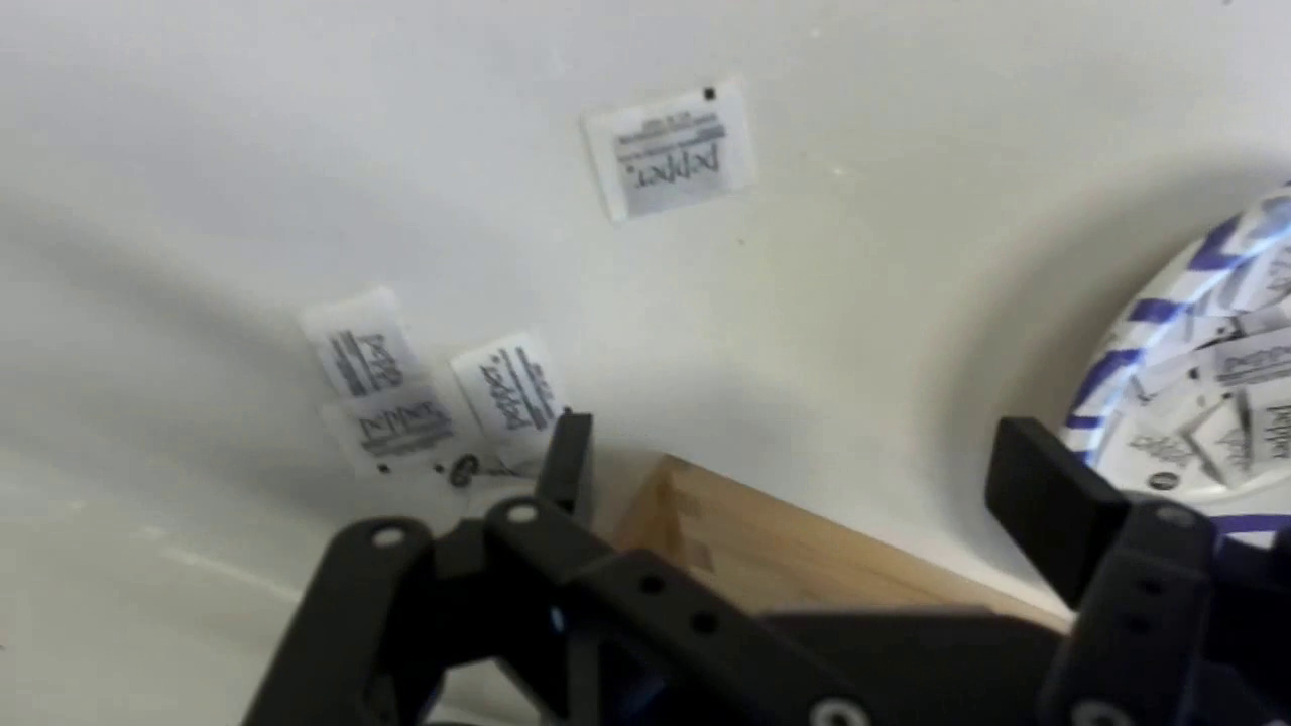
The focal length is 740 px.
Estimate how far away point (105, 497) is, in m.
0.214
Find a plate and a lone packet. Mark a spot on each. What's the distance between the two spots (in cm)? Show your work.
Plate: at (1135, 337), depth ≈ 17.9 cm
Lone packet: at (672, 150), depth ≈ 18.3 cm
Difference in the image plane ≈ 12.1 cm
Depth difference = 18.3 − 17.9 = 0.4 cm
Total distance = √(difference in the image plane² + depth difference²) = √(12.1² + 0.4²) = 12.1 cm
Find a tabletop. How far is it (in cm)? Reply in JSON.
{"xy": [888, 252], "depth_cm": 20.1}
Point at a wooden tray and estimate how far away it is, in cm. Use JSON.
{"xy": [798, 540], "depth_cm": 22.1}
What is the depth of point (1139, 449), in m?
0.237
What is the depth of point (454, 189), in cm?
18.2
